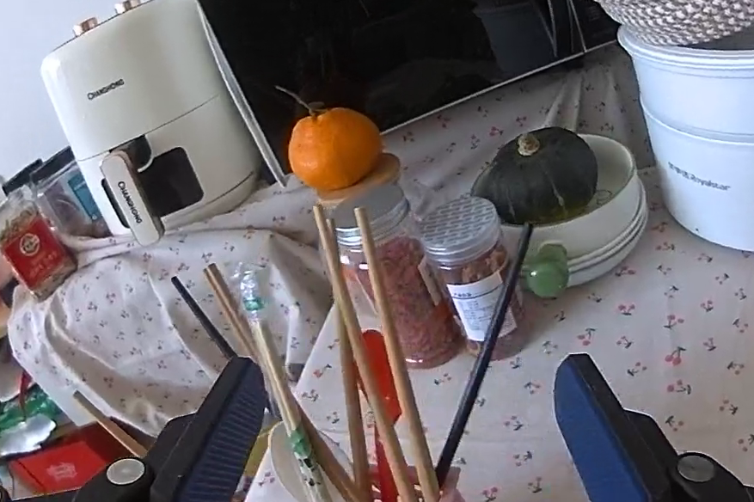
**If a grayscale depth render shows close things white and distant things black, which would be blacker, the wooden chopstick at (363, 362) or the squash at (334, 145)?
a: the squash
b: the wooden chopstick**
a

**Suppose a depth-based mist overlay is applied to the picture. Which of the squash at (334, 145) or the wooden chopstick at (363, 362) would be hidden less by the mist?
a: the squash
b: the wooden chopstick**
b

**Trimming the picture strip by strip from its top, does the wooden chopstick at (363, 362) survive longer than the squash at (334, 145)?
a: no
b: yes**
b

**If the photo were read like a map with north at the top, which of the wooden chopstick at (363, 362) or the squash at (334, 145) would be further north?
a: the squash
b: the wooden chopstick**
a

